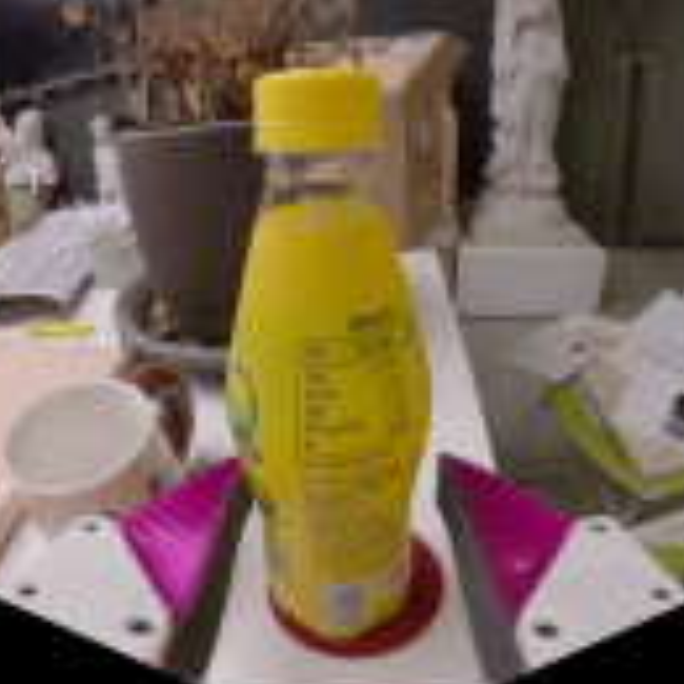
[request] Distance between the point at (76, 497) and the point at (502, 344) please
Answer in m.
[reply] 1.86 m
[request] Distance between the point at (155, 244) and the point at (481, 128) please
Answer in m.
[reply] 2.42 m
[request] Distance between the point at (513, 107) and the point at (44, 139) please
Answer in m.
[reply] 2.74 m
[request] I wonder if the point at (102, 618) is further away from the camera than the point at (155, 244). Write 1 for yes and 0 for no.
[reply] 0
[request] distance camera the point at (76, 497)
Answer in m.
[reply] 0.16 m
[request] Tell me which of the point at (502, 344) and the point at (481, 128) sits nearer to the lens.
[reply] The point at (502, 344)
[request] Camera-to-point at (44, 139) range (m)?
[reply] 2.26 m
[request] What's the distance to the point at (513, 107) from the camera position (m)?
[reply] 1.76 m
